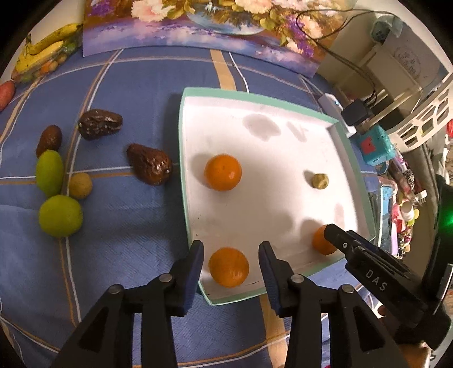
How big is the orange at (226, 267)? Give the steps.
Actual span ≈ 3.1 cm
Edge pixels: (211, 276), (246, 258)
Apparent span = √((246 − 211)² + (276 − 258)²) = 39 px
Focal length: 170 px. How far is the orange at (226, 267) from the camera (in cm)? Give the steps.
Distance from the camera = focal length × actual span / apparent span = 170 × 3.1 / 39 = 13.5 cm
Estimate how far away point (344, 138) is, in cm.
26.2
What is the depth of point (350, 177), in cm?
25.9
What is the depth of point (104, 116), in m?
0.133
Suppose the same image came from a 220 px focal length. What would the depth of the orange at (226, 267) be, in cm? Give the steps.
Distance from the camera = focal length × actual span / apparent span = 220 × 3.1 / 39 = 17.5 cm
